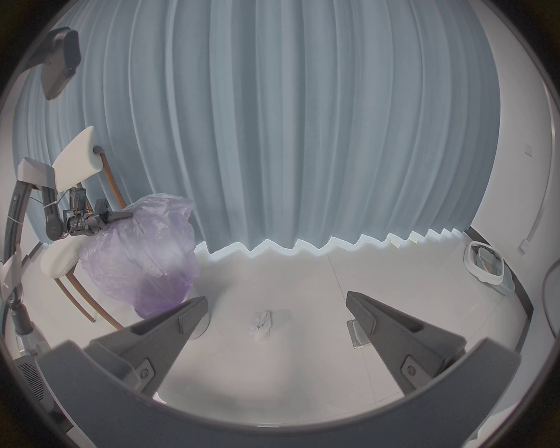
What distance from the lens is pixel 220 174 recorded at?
0.65 m

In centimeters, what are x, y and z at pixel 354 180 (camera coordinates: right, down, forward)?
(34.8, -20.7, 64.8)

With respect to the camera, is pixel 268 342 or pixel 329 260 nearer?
pixel 268 342

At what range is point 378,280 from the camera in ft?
2.12

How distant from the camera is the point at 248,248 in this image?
0.81 metres

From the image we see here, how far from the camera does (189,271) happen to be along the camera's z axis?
0.39 m

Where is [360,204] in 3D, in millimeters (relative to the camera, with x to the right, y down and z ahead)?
(408, -106, 701)

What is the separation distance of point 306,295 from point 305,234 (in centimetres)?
32.5

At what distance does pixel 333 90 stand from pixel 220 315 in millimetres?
972

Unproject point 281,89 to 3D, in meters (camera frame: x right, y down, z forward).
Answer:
(0.007, -0.473, 0.420)

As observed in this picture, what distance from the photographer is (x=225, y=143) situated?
55.4 cm

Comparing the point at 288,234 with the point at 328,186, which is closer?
the point at 328,186

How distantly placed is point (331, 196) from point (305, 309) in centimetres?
49.5

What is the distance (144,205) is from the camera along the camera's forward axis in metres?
0.29

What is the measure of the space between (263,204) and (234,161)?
0.851ft

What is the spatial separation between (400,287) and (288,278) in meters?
0.57

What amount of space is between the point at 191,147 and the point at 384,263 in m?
1.09

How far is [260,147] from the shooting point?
1.944ft

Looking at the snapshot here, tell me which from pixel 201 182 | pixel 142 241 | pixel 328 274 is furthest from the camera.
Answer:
pixel 328 274

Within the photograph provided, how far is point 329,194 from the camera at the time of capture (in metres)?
0.63

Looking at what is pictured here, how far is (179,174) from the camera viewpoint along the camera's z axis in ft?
2.06

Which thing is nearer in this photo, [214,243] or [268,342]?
[268,342]

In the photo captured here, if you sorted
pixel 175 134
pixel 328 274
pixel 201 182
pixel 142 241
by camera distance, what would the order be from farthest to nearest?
pixel 328 274, pixel 201 182, pixel 175 134, pixel 142 241
